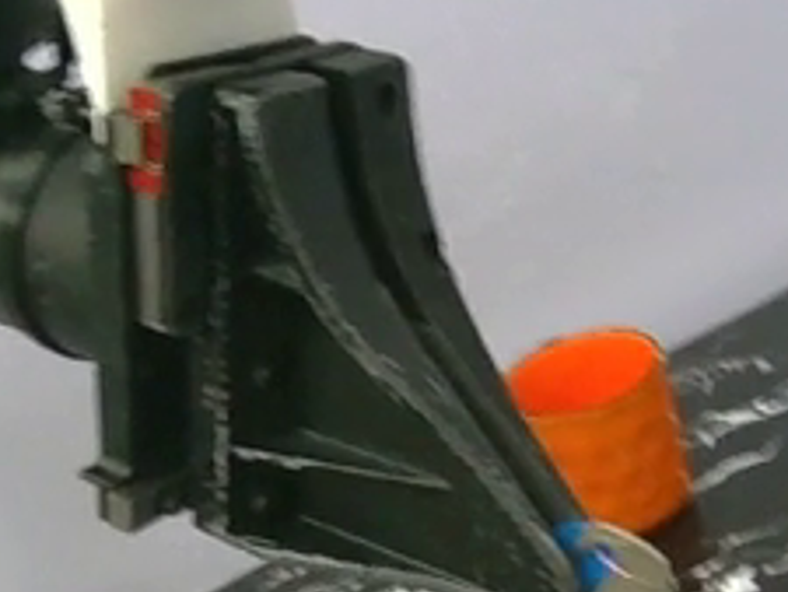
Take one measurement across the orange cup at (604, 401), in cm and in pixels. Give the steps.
True size ≈ 11.1 cm
Endpoints: (564, 340), (677, 513)
Size in pixels = √((677 - 564)² + (513 - 340)²) = 207 px
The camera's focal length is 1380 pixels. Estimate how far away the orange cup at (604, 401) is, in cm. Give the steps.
Depth = focal length · true size / size in pixels = 1380 · 11.1 / 207 = 74.0 cm
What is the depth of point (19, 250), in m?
0.304
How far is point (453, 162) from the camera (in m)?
0.856
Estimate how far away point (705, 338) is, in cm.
88.4
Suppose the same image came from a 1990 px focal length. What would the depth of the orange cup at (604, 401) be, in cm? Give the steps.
Depth = focal length · true size / size in pixels = 1990 · 11.1 / 207 = 106.7 cm
